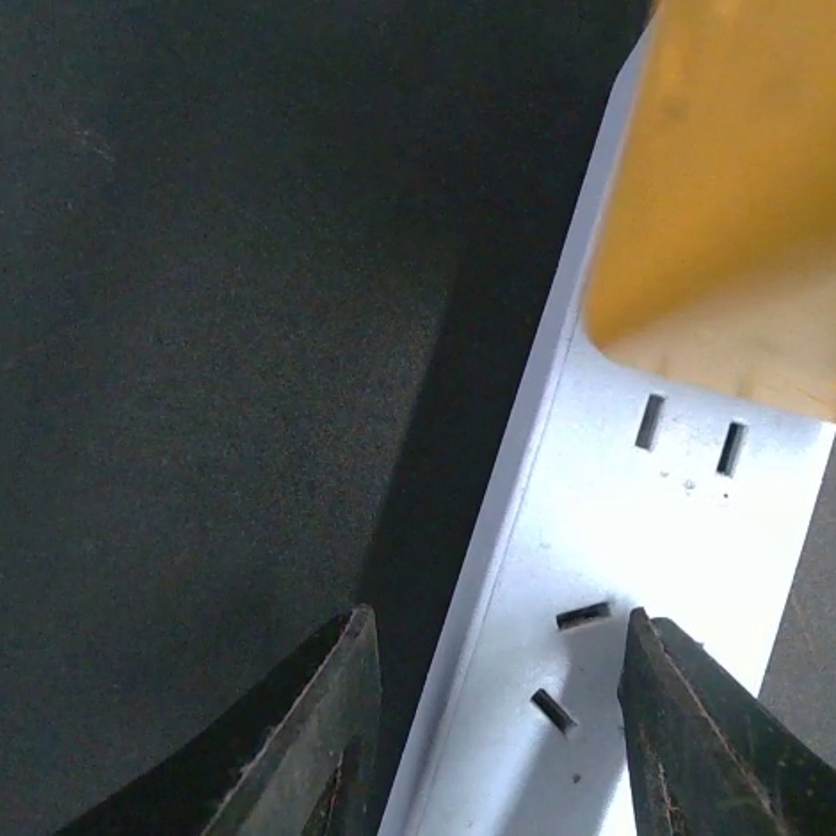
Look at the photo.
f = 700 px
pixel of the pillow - No pillow in view.
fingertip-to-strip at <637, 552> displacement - Right 0.7 in, up 0.5 in, forward 0.2 in.
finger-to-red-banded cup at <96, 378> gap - Not in this picture.
